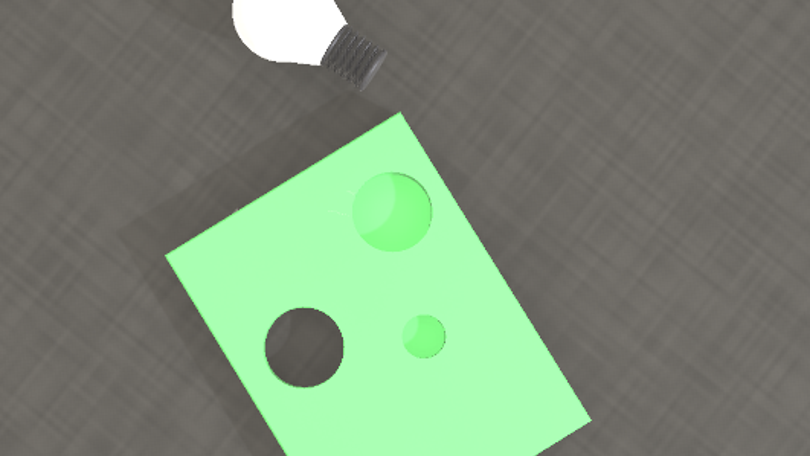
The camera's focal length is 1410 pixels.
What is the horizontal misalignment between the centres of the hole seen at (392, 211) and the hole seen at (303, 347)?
4.6 cm
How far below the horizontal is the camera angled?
85°
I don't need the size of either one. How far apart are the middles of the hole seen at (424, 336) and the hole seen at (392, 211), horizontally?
3.6 cm
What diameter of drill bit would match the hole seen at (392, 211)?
2.3 cm
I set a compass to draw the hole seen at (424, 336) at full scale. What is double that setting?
1.2 cm
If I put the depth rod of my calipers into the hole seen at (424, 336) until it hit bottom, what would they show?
0.4 cm
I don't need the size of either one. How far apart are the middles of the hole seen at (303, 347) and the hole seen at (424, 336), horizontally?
3.4 cm
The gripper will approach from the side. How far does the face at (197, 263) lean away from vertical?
90°
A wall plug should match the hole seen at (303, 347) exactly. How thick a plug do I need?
2.3 cm
